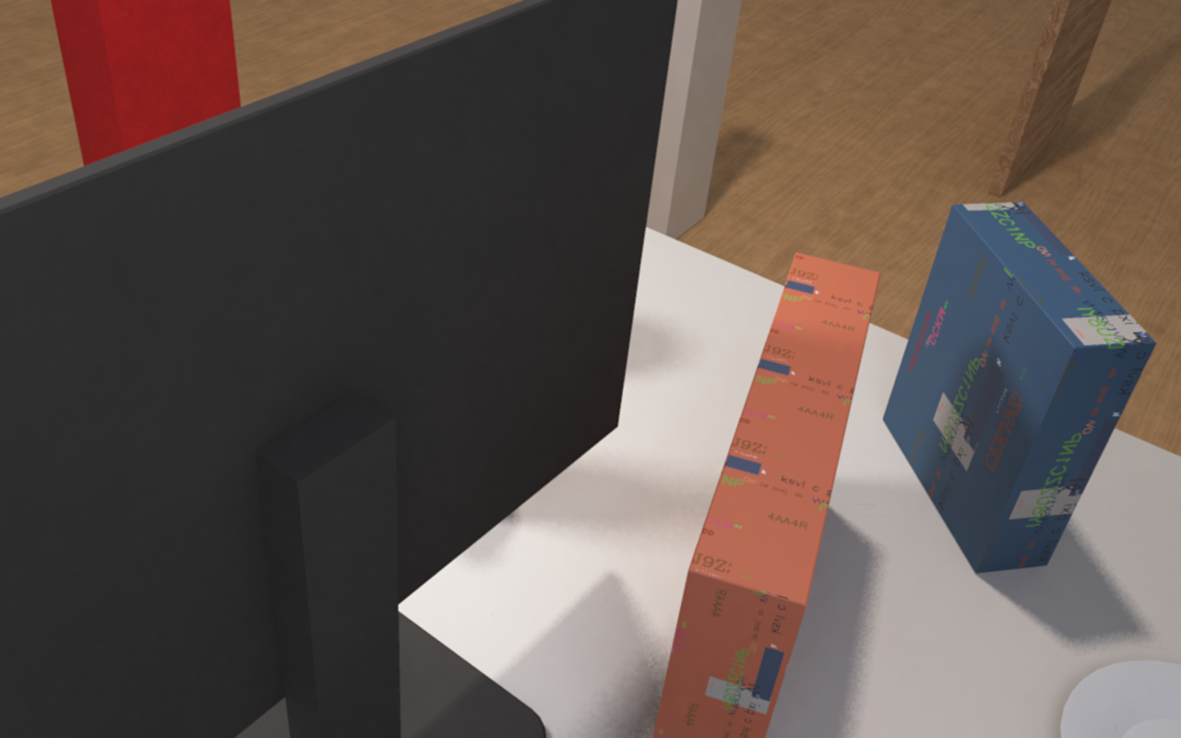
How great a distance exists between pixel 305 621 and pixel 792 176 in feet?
8.020

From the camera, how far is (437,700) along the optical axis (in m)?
0.714

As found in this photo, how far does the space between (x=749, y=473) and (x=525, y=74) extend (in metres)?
0.234

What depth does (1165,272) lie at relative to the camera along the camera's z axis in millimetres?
2630

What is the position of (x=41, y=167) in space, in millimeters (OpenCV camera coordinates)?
(-1194, -439, 2547)

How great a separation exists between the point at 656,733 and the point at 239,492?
27.6 centimetres

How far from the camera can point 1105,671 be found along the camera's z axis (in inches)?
30.39

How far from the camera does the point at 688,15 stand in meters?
2.202

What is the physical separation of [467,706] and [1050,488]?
0.421 m

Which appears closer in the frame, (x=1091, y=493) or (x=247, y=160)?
(x=247, y=160)

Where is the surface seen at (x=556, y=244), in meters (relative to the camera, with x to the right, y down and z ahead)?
(-0.017, -0.065, 0.605)

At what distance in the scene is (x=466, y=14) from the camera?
3.416 m

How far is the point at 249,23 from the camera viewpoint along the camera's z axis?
3.229 m

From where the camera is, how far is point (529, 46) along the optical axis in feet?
1.677

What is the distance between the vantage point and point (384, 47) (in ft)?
10.456

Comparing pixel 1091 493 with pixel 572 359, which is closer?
pixel 572 359

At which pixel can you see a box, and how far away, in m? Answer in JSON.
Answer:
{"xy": [1011, 384], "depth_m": 0.791}

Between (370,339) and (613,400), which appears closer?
(370,339)
